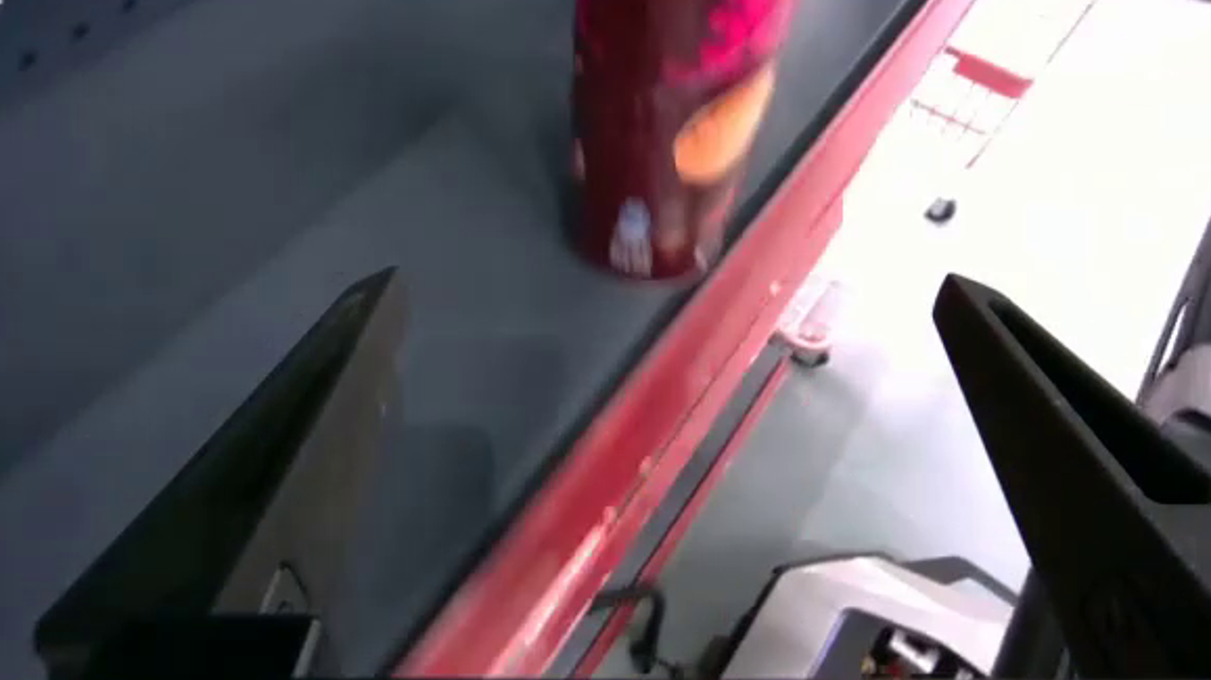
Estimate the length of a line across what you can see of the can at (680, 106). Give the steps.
Actual size ≈ 6.0 cm
Endpoints: (573, 103), (766, 109)
Size in the image = √((766 − 573)² + (109 − 103)²) = 193 px
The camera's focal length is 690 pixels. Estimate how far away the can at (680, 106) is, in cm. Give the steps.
Distance = focal length × actual size / size in the image = 690 × 6.0 / 193 = 21.5 cm
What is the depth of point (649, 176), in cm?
22.2
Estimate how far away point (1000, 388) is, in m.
0.104
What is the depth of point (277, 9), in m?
0.337
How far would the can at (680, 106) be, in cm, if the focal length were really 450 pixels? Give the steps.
Distance = focal length × actual size / size in the image = 450 × 6.0 / 193 = 14.0 cm
